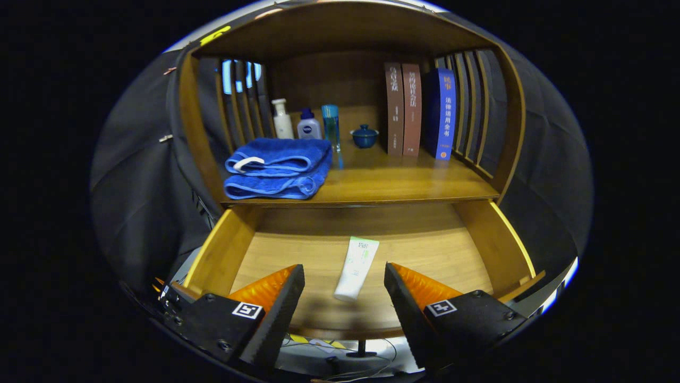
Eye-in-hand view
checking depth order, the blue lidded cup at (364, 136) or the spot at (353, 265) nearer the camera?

the spot at (353, 265)

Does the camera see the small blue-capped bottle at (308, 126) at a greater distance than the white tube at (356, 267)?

yep

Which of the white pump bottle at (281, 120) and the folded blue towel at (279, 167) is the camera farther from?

the white pump bottle

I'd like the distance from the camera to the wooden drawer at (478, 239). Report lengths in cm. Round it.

27 cm

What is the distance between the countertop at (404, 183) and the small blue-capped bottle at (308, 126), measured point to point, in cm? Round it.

30 cm

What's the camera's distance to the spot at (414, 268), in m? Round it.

0.26 m

